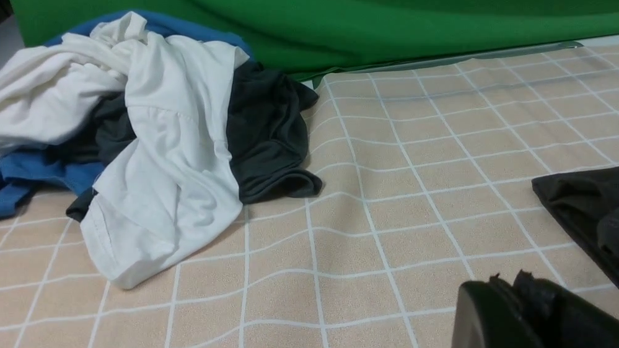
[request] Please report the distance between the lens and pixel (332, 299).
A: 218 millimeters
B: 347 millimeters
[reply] B
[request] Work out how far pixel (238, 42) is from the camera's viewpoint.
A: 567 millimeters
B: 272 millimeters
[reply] A
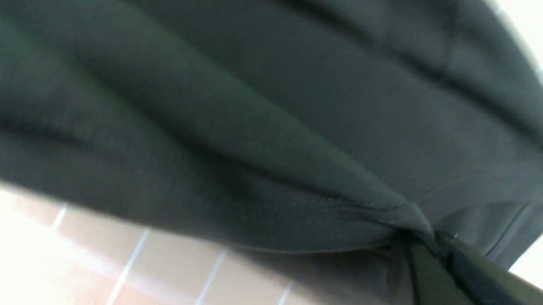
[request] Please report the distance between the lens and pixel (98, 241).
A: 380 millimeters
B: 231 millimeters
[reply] B
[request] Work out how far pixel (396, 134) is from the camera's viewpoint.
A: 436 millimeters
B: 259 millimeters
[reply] B
